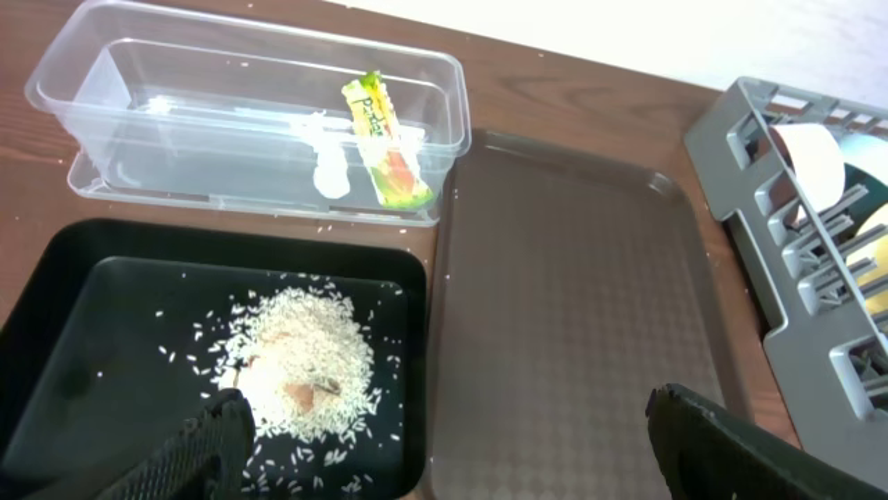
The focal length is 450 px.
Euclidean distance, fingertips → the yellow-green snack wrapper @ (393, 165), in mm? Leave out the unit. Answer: 311
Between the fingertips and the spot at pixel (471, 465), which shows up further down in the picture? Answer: the spot at pixel (471, 465)
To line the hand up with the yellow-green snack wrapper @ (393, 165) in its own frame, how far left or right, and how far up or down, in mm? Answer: 46 left; 32 down
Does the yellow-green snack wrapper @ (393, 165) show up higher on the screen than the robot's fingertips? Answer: yes
